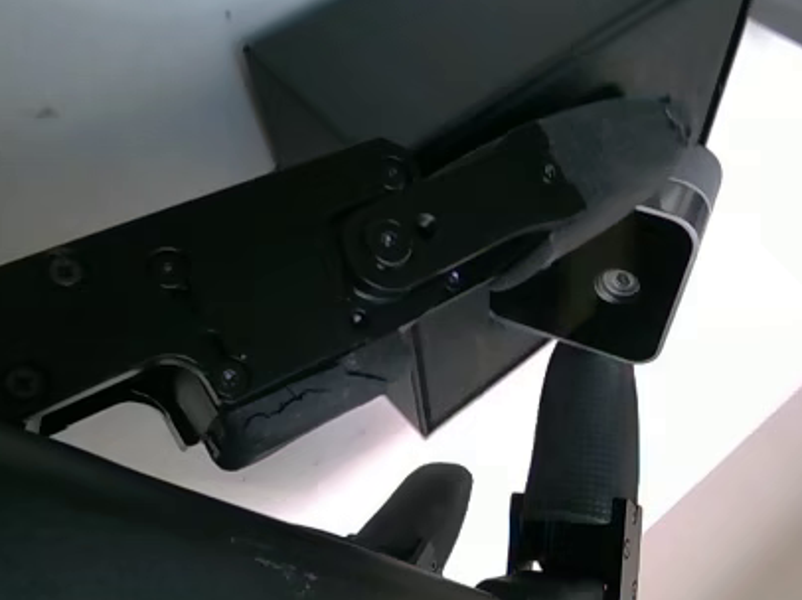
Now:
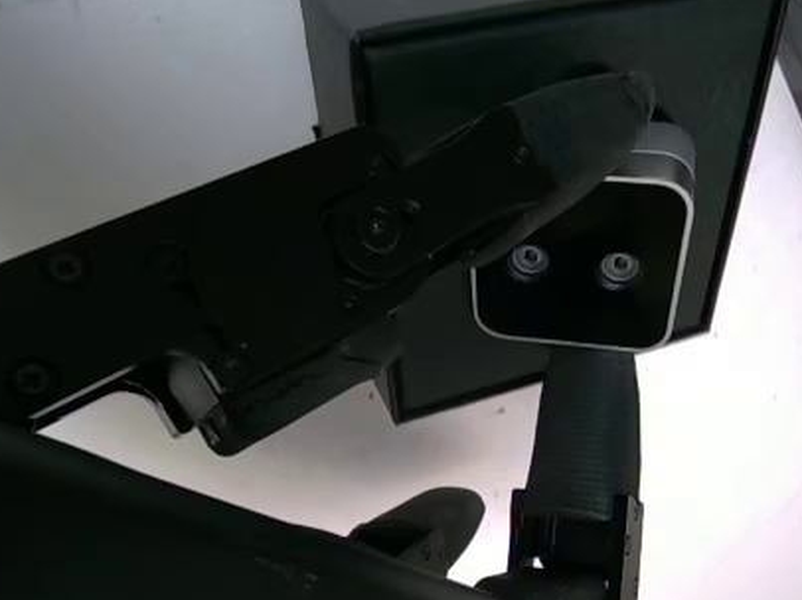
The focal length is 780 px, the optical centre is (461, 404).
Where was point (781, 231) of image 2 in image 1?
hidden
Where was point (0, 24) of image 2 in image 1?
out of view
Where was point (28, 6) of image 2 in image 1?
out of view
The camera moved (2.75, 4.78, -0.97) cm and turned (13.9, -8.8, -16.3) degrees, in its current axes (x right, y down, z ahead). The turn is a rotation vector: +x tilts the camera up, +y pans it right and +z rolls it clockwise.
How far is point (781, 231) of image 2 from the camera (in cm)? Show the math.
Match in image 1: hidden, so can't triangulate
Estimated depth ≈ 24.5 cm
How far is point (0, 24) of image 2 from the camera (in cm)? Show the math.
Match in image 1: out of view, so can't triangulate
Estimated depth ≈ 13.3 cm
